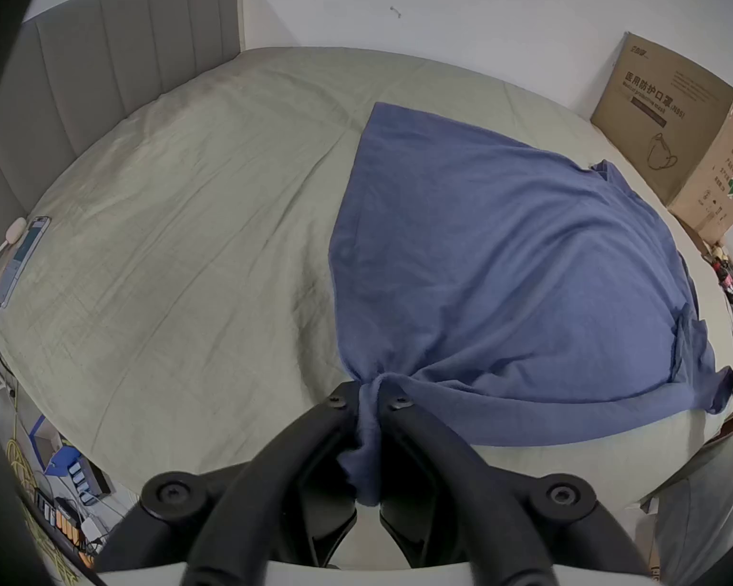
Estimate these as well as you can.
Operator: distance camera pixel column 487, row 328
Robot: The depth is 18.3 centimeters.
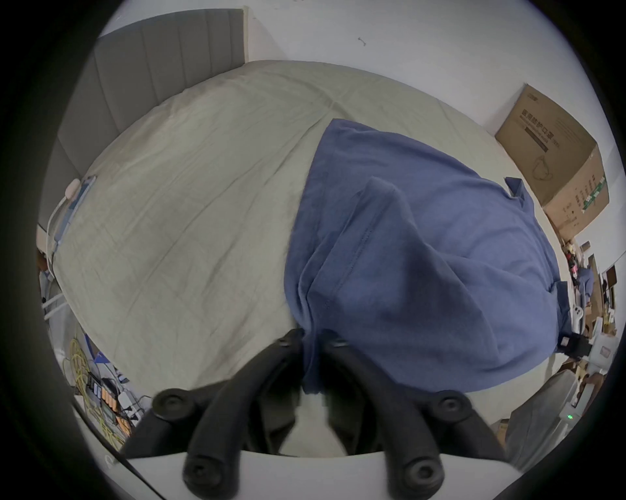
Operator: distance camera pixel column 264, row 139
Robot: The depth is 20.2 centimeters.
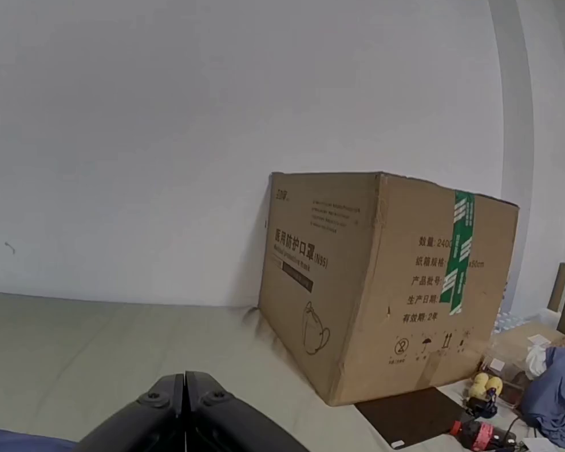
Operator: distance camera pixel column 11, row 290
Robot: The depth is 85.5 centimeters.
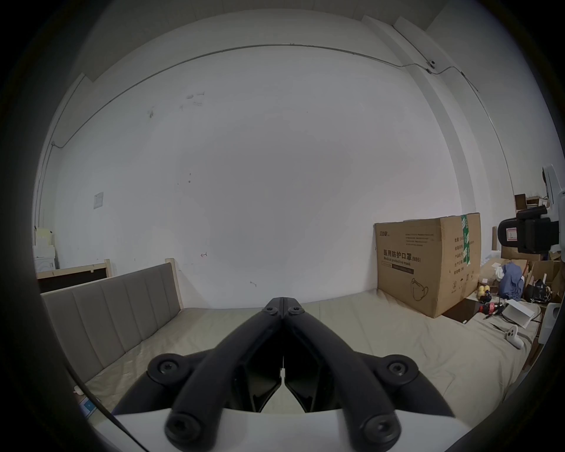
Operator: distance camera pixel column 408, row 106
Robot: The depth is 120.8 centimeters.
